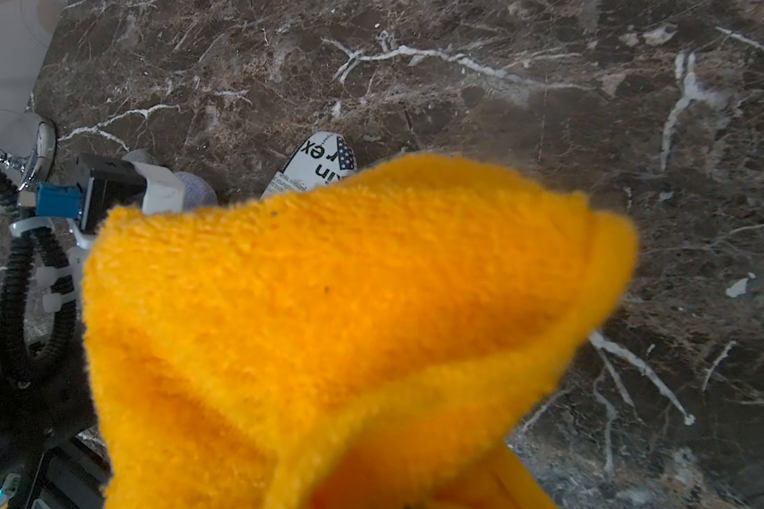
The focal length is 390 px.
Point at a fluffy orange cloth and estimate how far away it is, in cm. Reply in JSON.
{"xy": [326, 340], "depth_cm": 6.2}
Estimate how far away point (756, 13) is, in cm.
22.1
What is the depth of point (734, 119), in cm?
21.4
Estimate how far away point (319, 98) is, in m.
0.350
